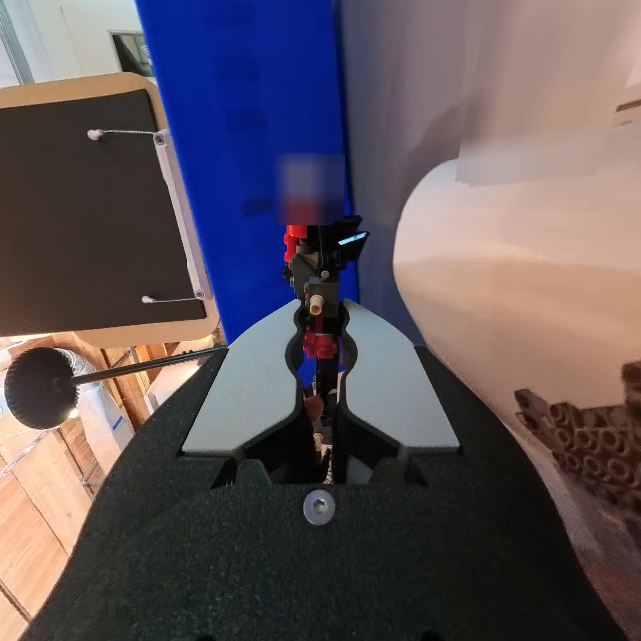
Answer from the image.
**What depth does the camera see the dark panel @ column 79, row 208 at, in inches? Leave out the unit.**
14.2

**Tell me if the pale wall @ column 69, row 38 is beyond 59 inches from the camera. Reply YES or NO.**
YES.

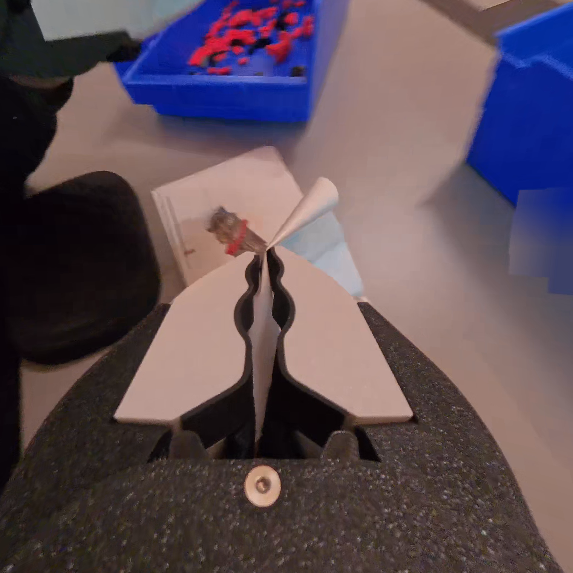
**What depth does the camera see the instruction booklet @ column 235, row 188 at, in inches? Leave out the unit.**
11.6

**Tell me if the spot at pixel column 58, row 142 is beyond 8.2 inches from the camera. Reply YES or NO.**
YES.

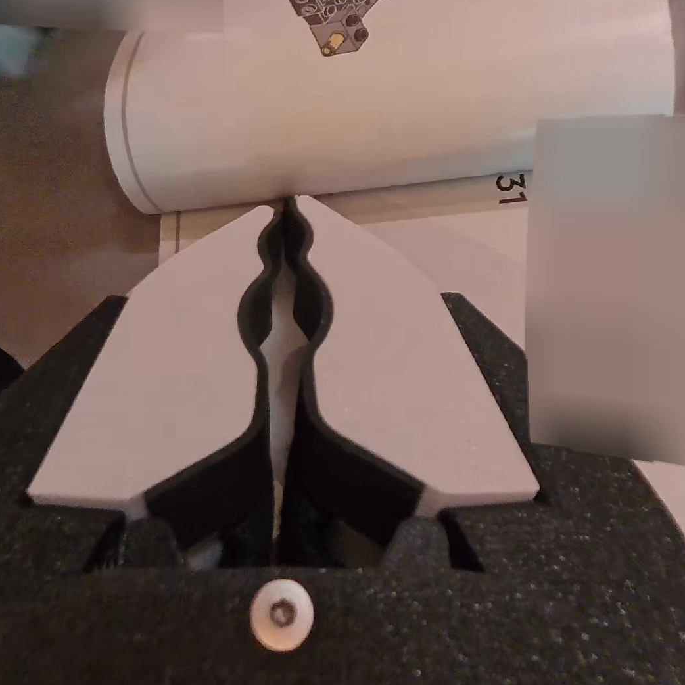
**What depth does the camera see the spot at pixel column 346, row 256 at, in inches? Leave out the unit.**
4.1

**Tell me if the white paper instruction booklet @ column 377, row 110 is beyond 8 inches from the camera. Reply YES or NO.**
NO.

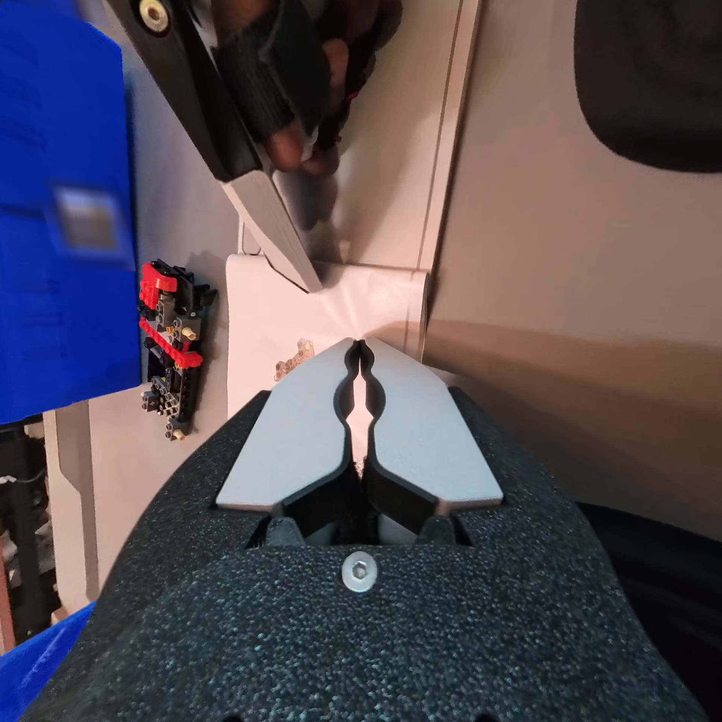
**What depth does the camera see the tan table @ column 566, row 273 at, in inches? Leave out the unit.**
4.0

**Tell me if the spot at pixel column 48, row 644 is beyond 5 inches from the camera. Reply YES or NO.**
YES.

